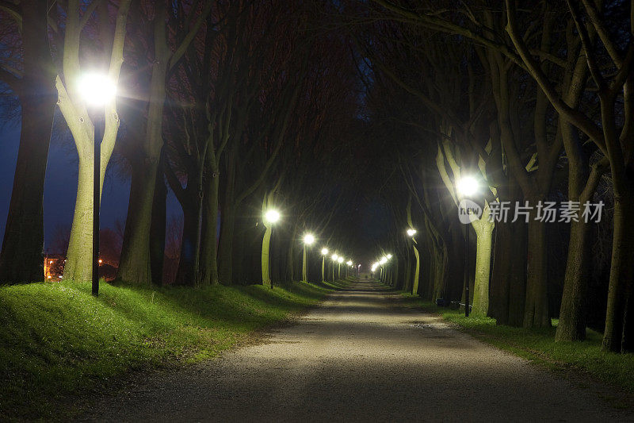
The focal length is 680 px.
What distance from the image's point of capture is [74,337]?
11.6 m

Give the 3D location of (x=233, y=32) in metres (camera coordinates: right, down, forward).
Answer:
(-2.99, -6.41, 24.16)

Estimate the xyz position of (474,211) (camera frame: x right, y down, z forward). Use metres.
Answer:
(5.95, 0.00, 25.56)

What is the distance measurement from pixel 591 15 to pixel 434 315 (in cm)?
1984

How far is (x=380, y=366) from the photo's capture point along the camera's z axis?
12.7m

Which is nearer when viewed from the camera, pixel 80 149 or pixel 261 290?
pixel 80 149

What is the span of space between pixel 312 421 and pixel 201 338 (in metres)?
8.84

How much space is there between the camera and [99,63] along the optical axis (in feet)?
76.9

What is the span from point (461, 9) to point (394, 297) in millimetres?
40181

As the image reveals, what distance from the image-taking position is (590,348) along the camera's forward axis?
14.4 meters

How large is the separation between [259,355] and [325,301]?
96.1ft

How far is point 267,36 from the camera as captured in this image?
25797 millimetres

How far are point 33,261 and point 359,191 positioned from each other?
48.5 m

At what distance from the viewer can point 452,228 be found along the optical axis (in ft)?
111

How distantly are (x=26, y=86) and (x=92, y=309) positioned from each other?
488 centimetres

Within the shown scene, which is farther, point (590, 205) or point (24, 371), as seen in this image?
point (590, 205)

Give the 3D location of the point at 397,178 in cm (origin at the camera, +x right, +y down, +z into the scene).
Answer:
(556, -225, 4669)

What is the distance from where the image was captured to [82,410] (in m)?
8.14

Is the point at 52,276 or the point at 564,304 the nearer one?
the point at 564,304

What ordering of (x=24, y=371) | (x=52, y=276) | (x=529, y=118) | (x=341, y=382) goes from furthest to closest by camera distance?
(x=52, y=276) → (x=529, y=118) → (x=341, y=382) → (x=24, y=371)

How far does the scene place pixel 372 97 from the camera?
3173 centimetres

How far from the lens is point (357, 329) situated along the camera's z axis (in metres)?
21.5

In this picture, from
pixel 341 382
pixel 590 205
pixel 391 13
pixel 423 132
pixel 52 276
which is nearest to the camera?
pixel 341 382
